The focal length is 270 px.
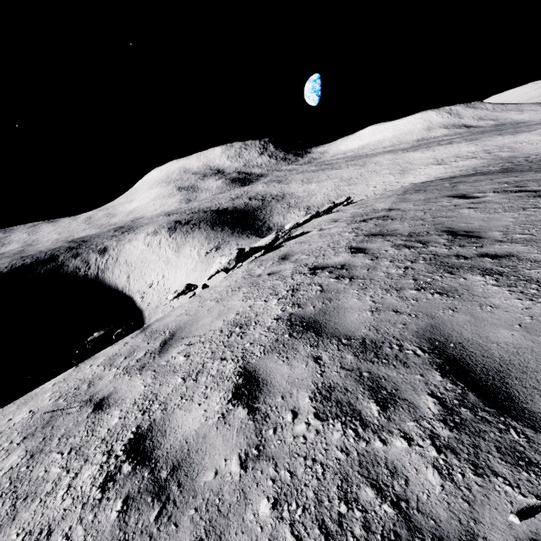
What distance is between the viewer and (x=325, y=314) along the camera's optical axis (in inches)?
144

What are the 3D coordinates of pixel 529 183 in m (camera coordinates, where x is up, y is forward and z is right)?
(2.52, 7.86, 7.52)

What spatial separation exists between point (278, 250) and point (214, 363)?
6.18 metres

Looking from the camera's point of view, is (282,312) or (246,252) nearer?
(282,312)

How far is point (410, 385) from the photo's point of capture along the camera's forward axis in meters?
2.25

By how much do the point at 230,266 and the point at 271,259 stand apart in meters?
1.58

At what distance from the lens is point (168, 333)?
4.98m

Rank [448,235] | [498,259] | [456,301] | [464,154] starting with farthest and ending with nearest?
[464,154], [448,235], [498,259], [456,301]

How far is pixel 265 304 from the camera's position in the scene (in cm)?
461

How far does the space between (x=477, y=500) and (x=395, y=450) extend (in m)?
0.44

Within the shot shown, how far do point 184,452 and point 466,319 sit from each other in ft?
9.87

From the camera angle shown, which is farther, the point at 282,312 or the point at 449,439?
the point at 282,312

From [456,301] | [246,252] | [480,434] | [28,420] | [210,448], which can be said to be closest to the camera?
[480,434]

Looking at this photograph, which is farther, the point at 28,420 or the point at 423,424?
the point at 28,420

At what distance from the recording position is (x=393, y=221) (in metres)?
7.51

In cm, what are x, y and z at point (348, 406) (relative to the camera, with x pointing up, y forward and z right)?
(-111, 220, 64)

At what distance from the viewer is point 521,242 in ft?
14.2

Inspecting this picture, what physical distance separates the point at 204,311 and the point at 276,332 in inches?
95.8

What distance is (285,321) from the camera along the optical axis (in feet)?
12.2

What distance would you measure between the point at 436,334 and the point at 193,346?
3.14 m

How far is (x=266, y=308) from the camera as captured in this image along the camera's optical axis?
14.5ft

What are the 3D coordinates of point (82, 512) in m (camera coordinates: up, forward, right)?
(-1.73, 1.93, -1.35)

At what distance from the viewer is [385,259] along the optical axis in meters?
4.97
